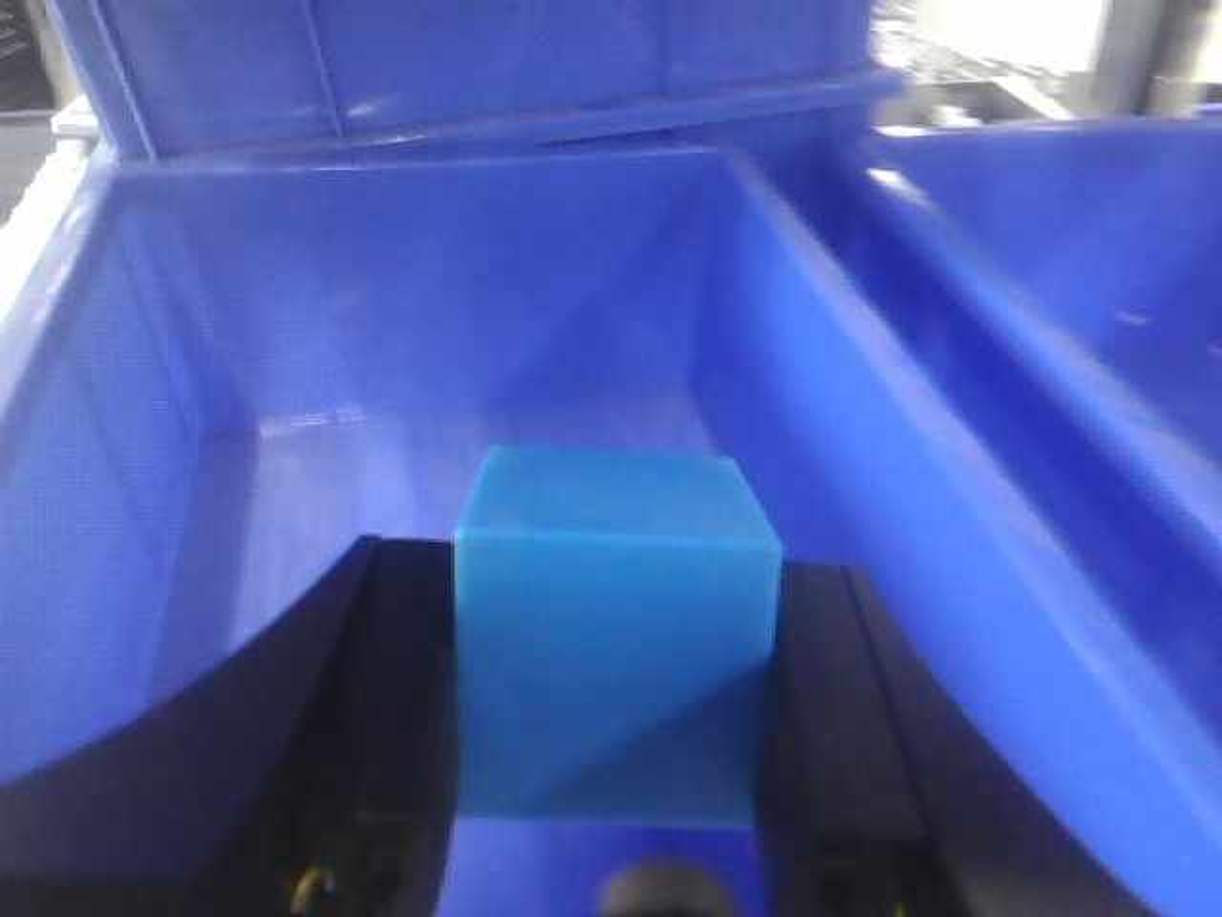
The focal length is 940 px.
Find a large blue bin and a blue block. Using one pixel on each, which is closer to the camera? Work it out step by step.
Large blue bin: pixel (289, 383), depth ~ 56.0 cm
Blue block: pixel (615, 650), depth ~ 9.8 cm
Depths: 9.8 < 56.0
Answer: blue block
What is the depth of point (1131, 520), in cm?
33.8
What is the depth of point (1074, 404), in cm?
36.2
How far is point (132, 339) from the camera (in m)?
0.468
